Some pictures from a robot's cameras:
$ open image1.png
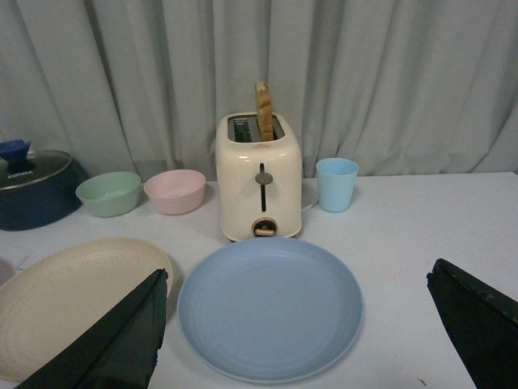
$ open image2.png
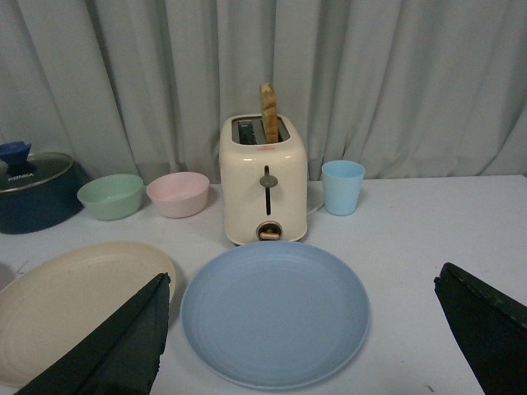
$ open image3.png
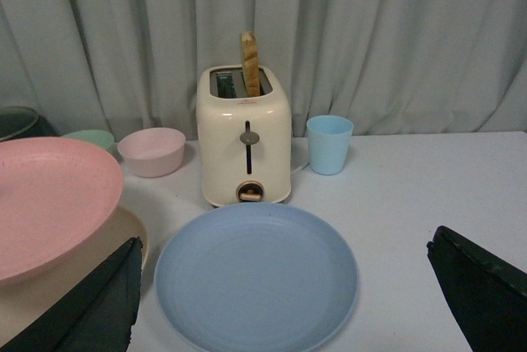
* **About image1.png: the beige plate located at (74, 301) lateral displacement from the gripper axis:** Left 256 mm.
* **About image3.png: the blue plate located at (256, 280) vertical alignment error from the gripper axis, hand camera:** Down 254 mm.
